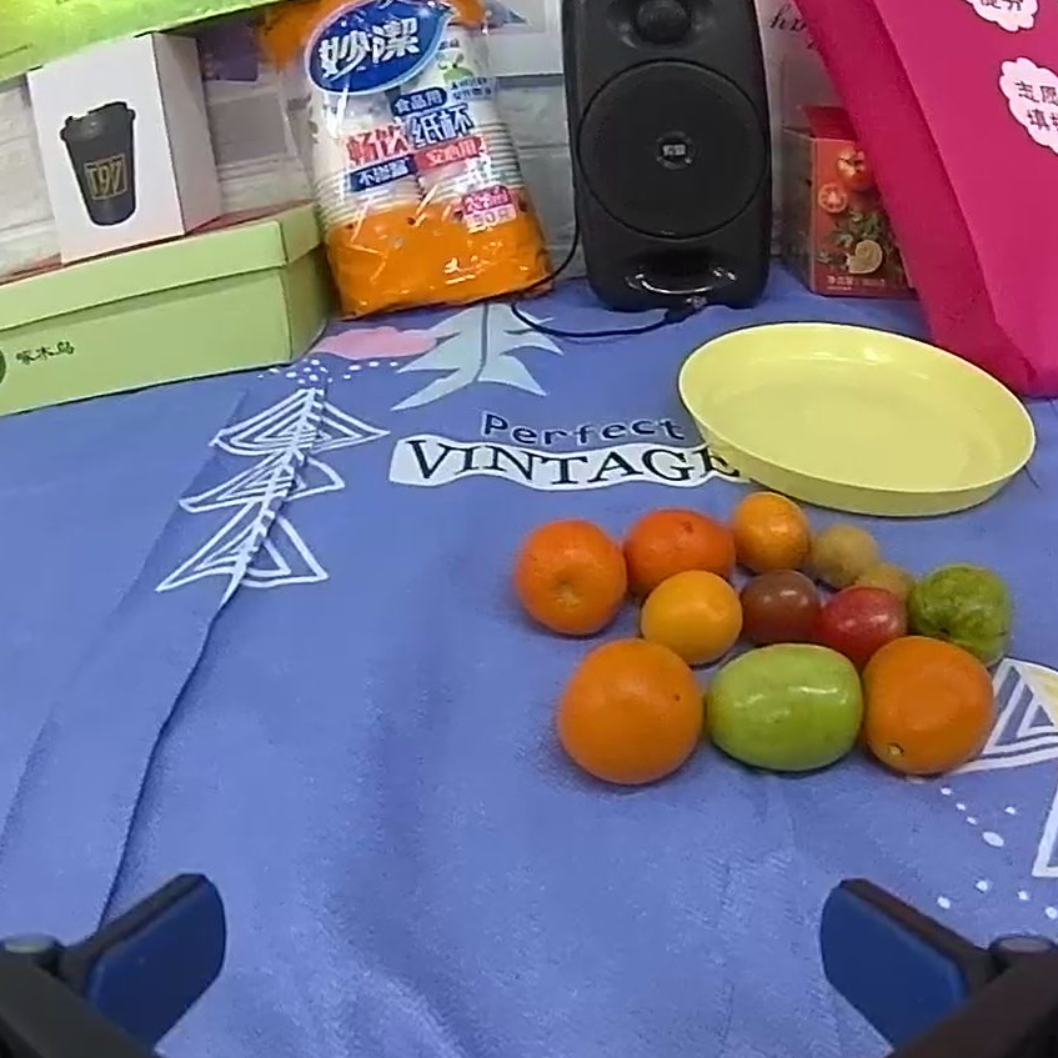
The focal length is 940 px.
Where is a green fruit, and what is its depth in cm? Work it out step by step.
Location: (785, 707)
Edge pixels: (705, 708), (863, 708)
Span in the image = 863 − 705 = 158 px
Physical span ≈ 4.7 cm
Distance from the camera = focal length × physical span / span in the image = 940 × 4.7 / 158 = 28.0 cm
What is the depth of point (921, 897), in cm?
22.2
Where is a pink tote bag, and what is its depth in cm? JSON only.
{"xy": [1046, 125], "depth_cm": 43.9}
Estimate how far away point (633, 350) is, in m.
0.53
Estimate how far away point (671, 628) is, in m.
0.31
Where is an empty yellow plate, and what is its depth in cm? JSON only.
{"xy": [856, 434], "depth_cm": 43.9}
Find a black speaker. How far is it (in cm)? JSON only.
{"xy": [667, 135], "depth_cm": 50.7}
